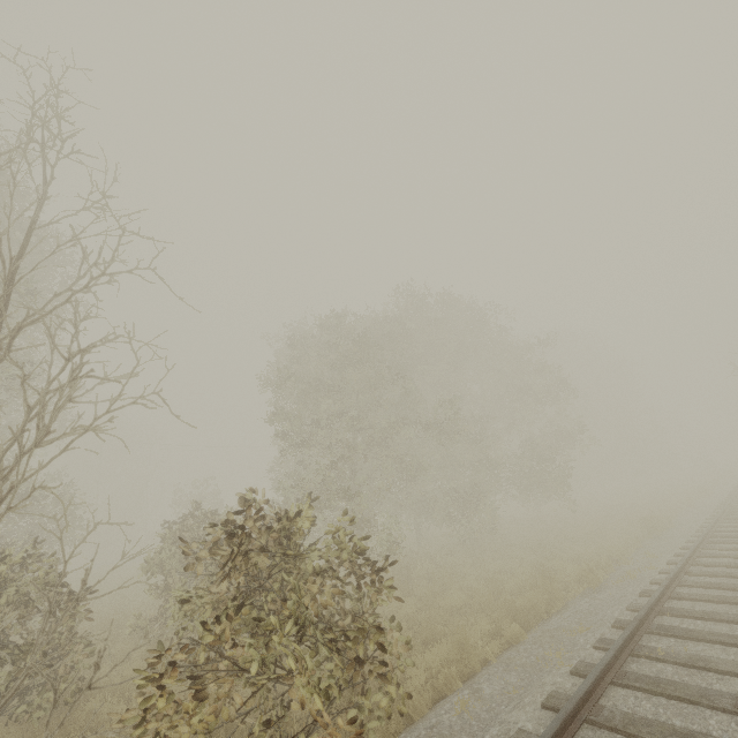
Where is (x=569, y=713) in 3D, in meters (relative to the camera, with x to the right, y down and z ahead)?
(2.32, 3.99, 4.27)

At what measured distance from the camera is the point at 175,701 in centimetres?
479

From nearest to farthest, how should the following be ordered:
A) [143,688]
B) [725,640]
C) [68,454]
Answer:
[143,688]
[725,640]
[68,454]

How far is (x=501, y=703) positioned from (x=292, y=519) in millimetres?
3959

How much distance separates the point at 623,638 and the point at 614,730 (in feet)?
6.76

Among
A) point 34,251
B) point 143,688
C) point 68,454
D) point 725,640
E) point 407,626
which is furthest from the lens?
point 68,454

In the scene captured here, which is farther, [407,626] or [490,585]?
[490,585]

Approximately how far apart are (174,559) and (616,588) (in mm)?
12380

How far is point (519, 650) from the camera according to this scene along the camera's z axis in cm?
670

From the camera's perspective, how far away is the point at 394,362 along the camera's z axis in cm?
1648

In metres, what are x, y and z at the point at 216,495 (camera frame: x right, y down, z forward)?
(-12.23, 10.11, 29.53)

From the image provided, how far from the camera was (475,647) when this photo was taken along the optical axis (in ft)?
24.5

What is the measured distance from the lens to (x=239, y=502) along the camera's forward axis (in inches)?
171

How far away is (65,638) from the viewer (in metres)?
6.98

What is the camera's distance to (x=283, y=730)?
4766 mm

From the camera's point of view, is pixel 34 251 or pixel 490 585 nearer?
pixel 490 585

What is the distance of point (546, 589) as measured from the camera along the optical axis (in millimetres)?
9289

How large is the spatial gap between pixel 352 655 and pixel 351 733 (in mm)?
1720

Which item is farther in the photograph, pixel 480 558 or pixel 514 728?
pixel 480 558

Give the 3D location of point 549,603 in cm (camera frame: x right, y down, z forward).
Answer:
(431, 561, 882)

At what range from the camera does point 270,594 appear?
5.02 meters

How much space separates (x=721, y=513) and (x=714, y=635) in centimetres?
1284
